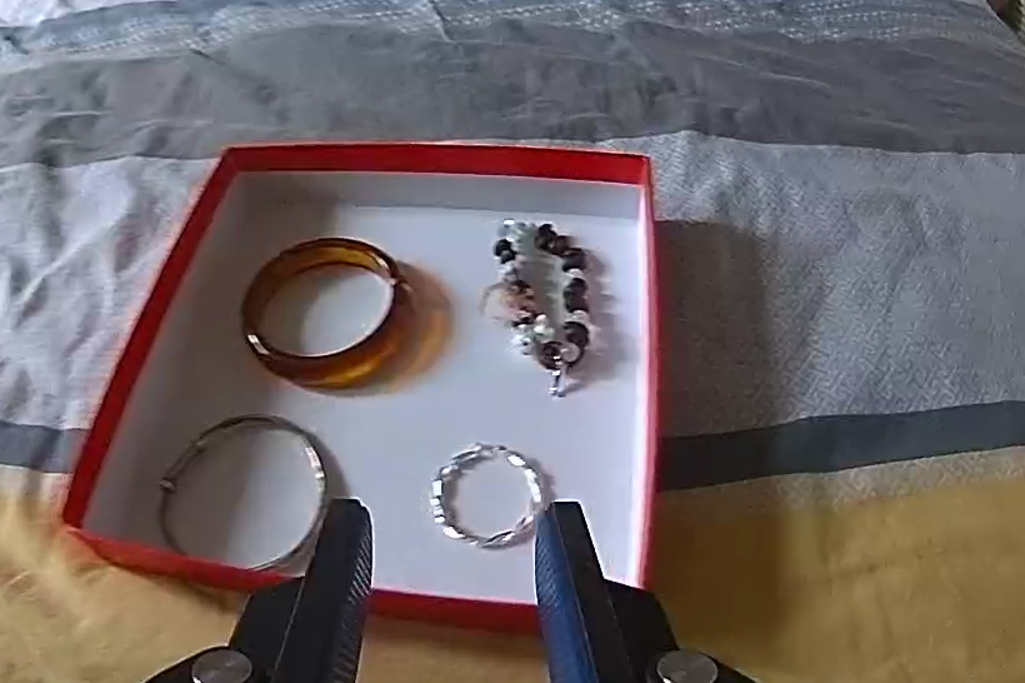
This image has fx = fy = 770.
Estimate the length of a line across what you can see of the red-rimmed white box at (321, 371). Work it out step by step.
True size ≈ 21.5 cm
Opposite edges: (119, 356), (656, 397)
Apparent size = √((656 - 119)² + (397 - 356)²) = 539 px
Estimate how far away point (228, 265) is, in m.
0.36
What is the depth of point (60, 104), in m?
0.49
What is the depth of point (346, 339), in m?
0.33
